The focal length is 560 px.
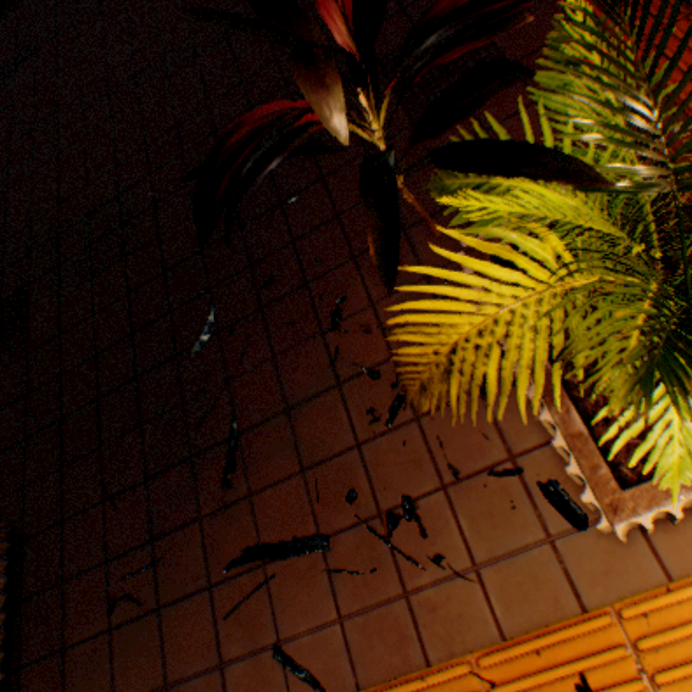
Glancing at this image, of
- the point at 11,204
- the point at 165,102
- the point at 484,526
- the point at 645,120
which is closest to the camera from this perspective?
the point at 484,526

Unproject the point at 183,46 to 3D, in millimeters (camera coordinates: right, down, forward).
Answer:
(-1305, -2398, 4139)

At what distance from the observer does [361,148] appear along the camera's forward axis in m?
3.03

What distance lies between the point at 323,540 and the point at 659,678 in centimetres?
122

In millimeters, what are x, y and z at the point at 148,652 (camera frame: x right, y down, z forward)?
(-879, 1320, 2684)

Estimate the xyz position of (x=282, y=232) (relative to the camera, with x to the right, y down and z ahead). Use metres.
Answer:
(-0.36, -0.66, 3.09)

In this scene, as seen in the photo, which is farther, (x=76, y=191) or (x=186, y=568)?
(x=76, y=191)

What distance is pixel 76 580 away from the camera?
298cm

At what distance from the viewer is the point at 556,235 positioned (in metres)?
1.52

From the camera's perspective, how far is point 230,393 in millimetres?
2912

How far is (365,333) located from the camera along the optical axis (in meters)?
2.67

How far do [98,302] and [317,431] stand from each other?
1.87m

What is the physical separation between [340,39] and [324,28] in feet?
9.36

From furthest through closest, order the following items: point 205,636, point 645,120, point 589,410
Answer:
point 205,636
point 645,120
point 589,410

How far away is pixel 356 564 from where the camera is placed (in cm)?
239

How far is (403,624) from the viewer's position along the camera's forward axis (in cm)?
225

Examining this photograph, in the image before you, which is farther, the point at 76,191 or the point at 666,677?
the point at 76,191

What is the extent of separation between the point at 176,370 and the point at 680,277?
2.43 m

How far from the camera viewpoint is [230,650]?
252cm

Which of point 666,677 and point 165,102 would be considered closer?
point 666,677

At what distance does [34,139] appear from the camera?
466cm

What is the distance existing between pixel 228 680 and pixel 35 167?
13.4 feet

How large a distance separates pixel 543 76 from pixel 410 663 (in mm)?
2037
